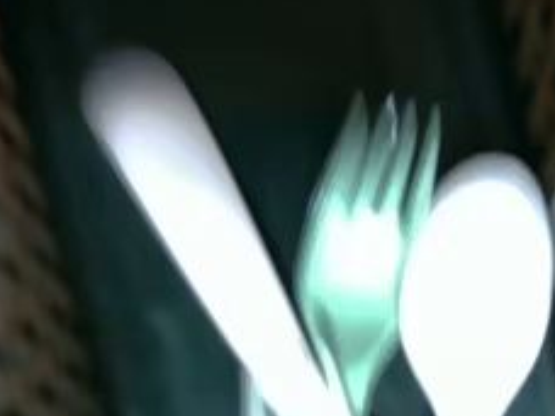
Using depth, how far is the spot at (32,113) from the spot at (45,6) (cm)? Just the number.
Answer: 2.4
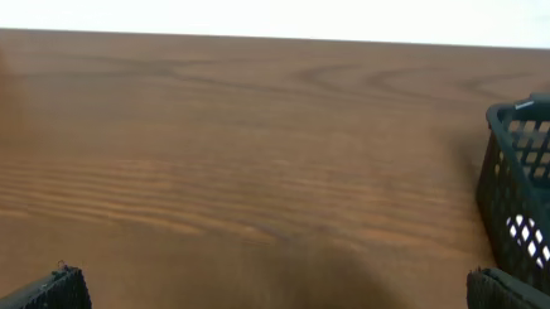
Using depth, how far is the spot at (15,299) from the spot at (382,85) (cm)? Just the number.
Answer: 47.7
